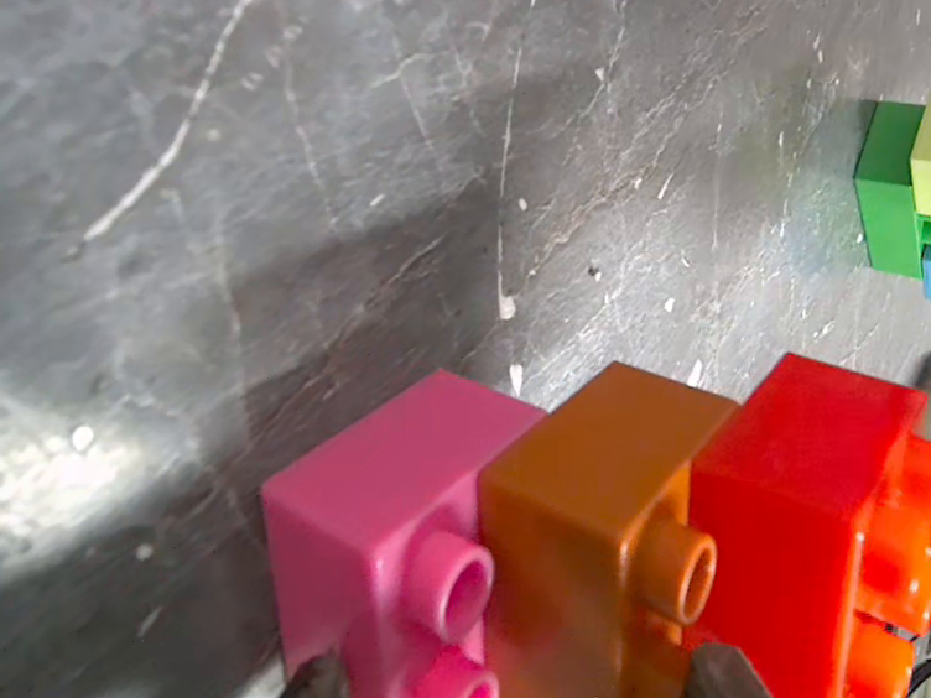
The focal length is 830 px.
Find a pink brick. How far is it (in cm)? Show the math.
Position in the image: (383, 567)
Edge pixels: (271, 557), (489, 591)
Apparent size = √((489 − 271)² + (591 − 557)²) = 221 px
Physical size ≈ 2.5 cm
Distance from the camera = focal length × physical size / apparent size = 830 × 2.5 / 221 = 9.4 cm
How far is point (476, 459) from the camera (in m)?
0.096
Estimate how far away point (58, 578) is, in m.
0.077
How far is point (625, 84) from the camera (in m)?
0.146
